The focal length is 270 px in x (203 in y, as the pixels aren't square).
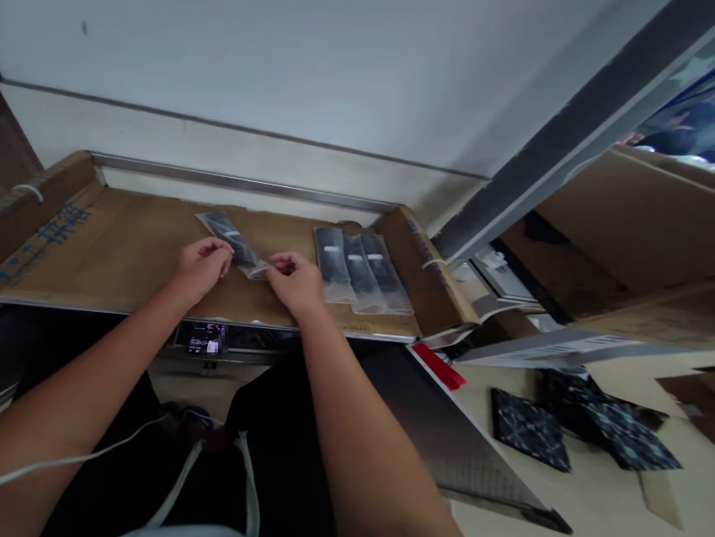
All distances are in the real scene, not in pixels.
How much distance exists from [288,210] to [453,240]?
0.320 m

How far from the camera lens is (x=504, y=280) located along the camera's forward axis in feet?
2.068

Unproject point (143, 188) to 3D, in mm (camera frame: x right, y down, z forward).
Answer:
(-416, -215, 418)

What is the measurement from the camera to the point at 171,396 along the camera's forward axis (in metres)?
0.692

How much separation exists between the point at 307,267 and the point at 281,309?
92 millimetres

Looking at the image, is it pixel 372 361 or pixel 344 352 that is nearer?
pixel 344 352

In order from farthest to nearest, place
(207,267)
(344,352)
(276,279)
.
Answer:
(276,279)
(344,352)
(207,267)

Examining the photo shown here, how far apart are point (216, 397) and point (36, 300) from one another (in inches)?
28.70

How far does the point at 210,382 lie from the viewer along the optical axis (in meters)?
0.744

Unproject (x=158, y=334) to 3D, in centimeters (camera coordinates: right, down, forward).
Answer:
(-22.0, 10.1, 25.1)

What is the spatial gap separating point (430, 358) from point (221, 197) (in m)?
0.843

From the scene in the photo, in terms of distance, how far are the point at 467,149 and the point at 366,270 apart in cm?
32.0

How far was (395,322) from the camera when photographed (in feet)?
1.520

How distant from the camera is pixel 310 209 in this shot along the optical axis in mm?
591

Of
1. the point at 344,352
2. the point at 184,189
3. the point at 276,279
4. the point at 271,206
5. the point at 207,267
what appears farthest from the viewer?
the point at 271,206

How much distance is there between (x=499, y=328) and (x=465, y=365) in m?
0.279

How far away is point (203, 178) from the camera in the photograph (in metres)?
0.451

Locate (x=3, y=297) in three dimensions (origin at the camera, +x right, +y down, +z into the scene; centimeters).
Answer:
(-43.1, 5.2, 21.1)

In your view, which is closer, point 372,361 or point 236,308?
point 236,308

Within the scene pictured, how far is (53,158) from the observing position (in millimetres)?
310

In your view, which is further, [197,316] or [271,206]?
[271,206]

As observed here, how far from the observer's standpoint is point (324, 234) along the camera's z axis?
0.540 m

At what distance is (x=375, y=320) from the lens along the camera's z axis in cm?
45.0
